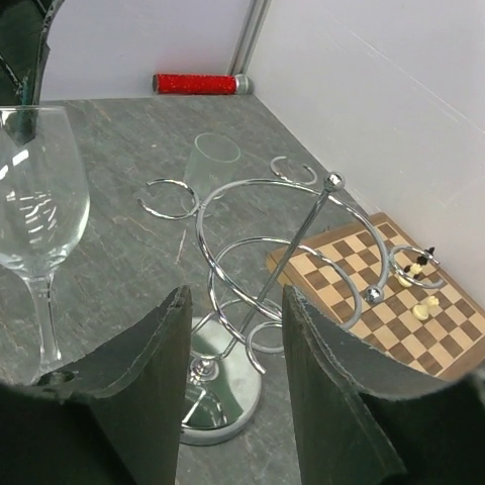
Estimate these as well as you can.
To be level with the stem near [38, 283], the gripper must still advance 8 cm.
The side offset from the fingertips to the stem near [38, 283] works out to 13 cm left.
